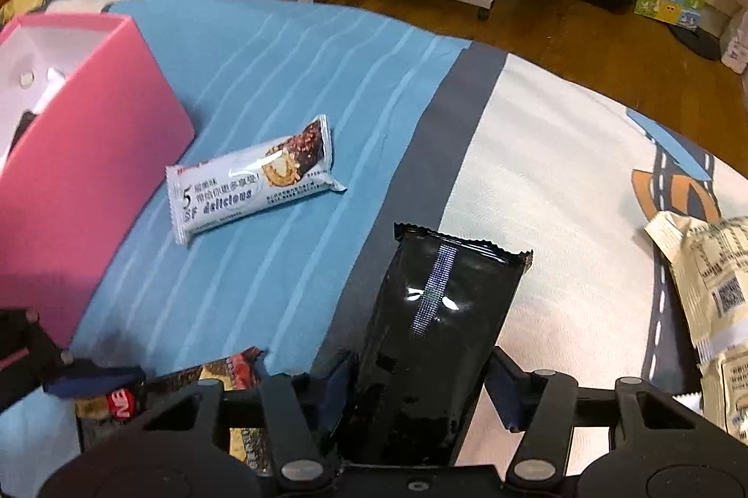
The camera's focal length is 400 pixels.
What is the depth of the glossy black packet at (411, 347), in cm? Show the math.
Physical size: about 4.4 cm
Edge pixels: (364, 334), (484, 369)
Size in pixels = sqrt((484 - 364)^2 + (369 - 334)^2) = 125 px
Distance = focal length * physical size / size in pixels = 400 * 4.4 / 125 = 14.1 cm
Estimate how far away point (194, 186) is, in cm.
18.6
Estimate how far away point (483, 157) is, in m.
0.22
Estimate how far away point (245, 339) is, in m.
0.18
